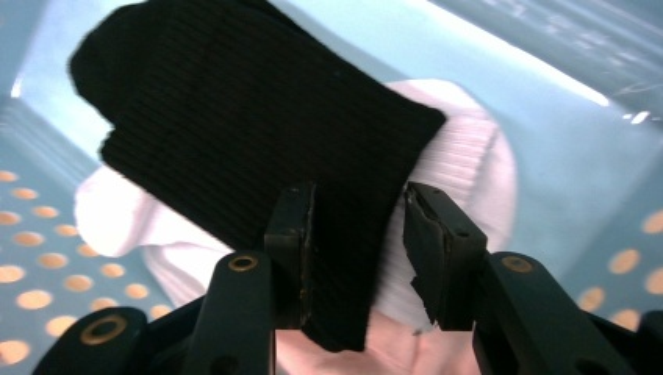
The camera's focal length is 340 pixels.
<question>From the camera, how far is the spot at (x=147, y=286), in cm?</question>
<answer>15.1 cm</answer>
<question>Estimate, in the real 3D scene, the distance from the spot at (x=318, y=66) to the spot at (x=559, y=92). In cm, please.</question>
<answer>8.8 cm</answer>
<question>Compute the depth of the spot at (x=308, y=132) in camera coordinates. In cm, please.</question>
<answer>11.6 cm</answer>
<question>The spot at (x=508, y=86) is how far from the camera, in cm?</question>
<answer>12.7 cm</answer>
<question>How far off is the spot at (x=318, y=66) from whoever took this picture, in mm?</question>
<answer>117 mm</answer>
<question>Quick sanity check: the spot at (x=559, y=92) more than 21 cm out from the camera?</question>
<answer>No</answer>
